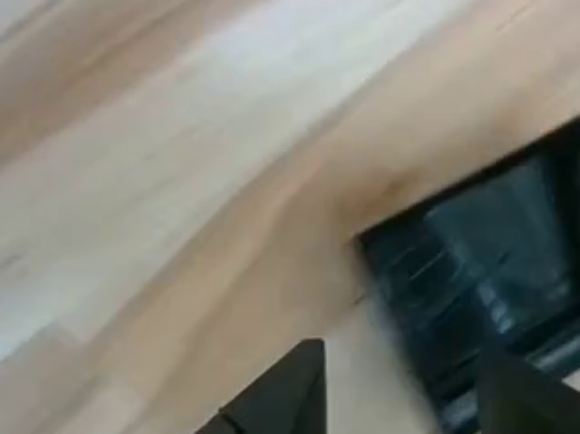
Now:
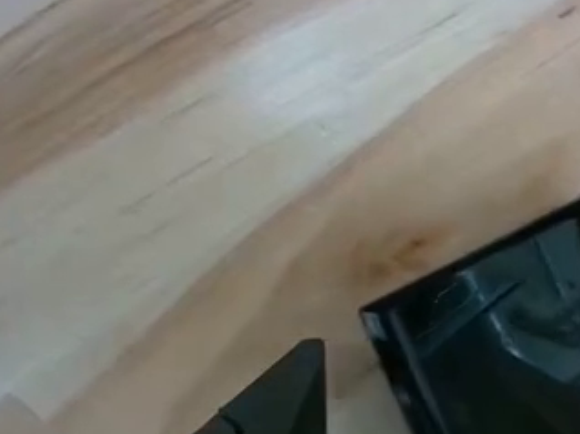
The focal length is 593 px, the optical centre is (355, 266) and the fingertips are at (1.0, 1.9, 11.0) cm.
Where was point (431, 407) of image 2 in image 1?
[412, 330]
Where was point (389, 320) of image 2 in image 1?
[373, 251]
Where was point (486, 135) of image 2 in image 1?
[451, 90]
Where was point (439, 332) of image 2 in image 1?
[418, 261]
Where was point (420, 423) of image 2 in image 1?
[403, 345]
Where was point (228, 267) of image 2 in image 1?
[229, 213]
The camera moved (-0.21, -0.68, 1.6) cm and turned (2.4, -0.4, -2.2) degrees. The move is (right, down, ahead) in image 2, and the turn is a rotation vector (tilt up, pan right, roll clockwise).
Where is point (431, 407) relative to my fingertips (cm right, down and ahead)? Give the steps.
Same point in image 1: (412, 330)
Lens distortion: small
With the camera's turn undone = (412, 330) rotated by (-2.4, 0.4, 2.2) degrees = (414, 358)
Shift in y = 358 - 407 = -49 px
Pixels from centre = 358 - 266 = 92 px
Depth = (focal length * move down - pixels from centre * move ahead) / shift = (593 * (-0.68) - 92 * 1.6) / (-49) = (-403.24 - 147.2) / (-49) = -550.44 / (-49) = 11.2 cm
Right of the camera = (x - centre x) * depth / focal length = (431 - 355) * 11.2 / 593 = 1.4 cm
Down from the camera = (y - centre y) * depth / focal length = (407 - 266) * 11.2 / 593 = 2.7 cm
From the fingertips = (right, down, depth) - fingertips = (1.4, 2.7, 11.2) - (1.0, 1.9, 11.0) = (0.4, 0.8, 0.2) cm
Between the fingers? yes
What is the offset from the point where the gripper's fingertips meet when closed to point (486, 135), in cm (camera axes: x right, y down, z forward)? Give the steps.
Same point in image 1: (451, 90)
Lens distortion: small
With the camera's turn undone = (451, 90) rotated by (-2.4, 0.4, 2.2) degrees = (460, 120)
Shift in x = 460 - 486 = -26 px
Pixels from centre = 460 - 355 = 105 px
Depth = (focal length * move right - pixels from centre * move ahead) / shift = (593 * (-0.21) - 105 * 1.6) / (-26) = (-124.53 - 168) / (-26) = -292.53 / (-26) = 11.3 cm
Right of the camera = (x - centre x) * depth / focal length = (486 - 355) * 11.3 / 593 = 2.5 cm
Down from the camera = (y - centre y) * depth / focal length = (135 - 266) * 11.3 / 593 = -2.5 cm
From the fingertips = (right, down, depth) - fingertips = (2.5, -2.5, 11.3) - (1.0, 1.9, 11.0) = (1.5, -4.4, 0.3) cm
Between the fingers? no
